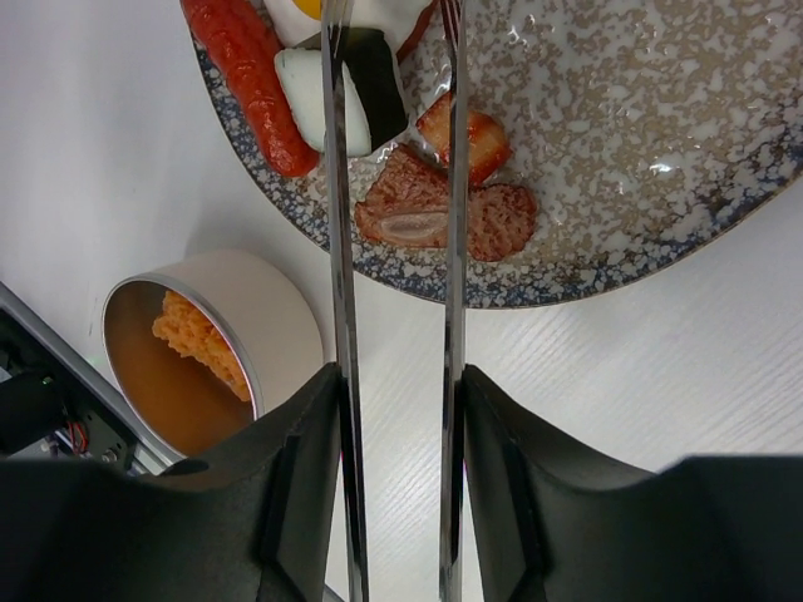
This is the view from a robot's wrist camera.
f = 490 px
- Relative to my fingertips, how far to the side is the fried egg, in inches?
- 1.7 inches left
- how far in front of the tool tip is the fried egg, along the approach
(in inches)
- around 5.6 inches
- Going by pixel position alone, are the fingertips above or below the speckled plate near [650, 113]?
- below
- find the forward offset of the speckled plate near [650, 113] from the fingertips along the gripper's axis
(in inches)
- around 3.1 inches
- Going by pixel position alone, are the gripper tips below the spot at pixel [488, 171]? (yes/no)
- yes
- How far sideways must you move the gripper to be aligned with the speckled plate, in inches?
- 3.4 inches right
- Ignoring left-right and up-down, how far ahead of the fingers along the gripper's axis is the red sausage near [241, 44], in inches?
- around 5.2 inches
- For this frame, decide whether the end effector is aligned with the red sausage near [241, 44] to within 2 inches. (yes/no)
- no
